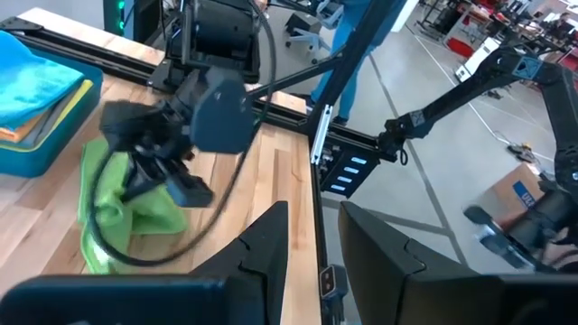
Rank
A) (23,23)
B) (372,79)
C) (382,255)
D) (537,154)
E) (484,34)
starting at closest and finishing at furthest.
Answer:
(382,255) < (23,23) < (372,79) < (537,154) < (484,34)

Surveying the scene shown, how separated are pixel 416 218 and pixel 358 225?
7.260ft

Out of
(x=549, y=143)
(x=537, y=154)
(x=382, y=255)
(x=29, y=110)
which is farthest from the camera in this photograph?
(x=549, y=143)

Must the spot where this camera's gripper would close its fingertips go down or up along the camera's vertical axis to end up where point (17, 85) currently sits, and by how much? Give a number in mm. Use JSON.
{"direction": "up", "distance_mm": 144}

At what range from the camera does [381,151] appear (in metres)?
0.846

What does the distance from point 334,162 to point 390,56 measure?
394.6cm

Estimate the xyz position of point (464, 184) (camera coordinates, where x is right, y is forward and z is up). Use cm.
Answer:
(159.7, 267.1, -18.1)

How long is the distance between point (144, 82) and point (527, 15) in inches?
223.71

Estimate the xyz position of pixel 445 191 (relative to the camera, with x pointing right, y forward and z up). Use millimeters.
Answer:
(1314, 2471, -229)

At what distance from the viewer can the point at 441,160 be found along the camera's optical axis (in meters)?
2.827

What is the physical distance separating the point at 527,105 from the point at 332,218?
5.203 metres

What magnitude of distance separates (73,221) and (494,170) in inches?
144.28

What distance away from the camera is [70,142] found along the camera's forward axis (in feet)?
1.726

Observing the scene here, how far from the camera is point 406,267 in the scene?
61 millimetres

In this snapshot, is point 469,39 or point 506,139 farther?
point 469,39

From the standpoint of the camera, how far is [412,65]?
171.03 inches

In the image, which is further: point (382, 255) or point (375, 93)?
point (375, 93)

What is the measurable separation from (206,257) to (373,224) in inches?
17.42

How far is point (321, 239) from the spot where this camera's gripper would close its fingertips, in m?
0.495

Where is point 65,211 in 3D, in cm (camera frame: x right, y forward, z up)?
(-34.3, 44.1, -7.1)

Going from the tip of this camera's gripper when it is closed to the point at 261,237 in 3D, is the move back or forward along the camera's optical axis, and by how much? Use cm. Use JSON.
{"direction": "back", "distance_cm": 3.5}

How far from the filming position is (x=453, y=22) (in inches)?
197.73

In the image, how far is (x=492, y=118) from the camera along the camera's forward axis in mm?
3933

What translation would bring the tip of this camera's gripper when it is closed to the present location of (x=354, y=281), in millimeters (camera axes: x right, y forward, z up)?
(9, -21, -16)

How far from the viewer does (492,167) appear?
10.307ft

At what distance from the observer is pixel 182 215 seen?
48.6cm

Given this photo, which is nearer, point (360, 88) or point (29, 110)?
point (29, 110)
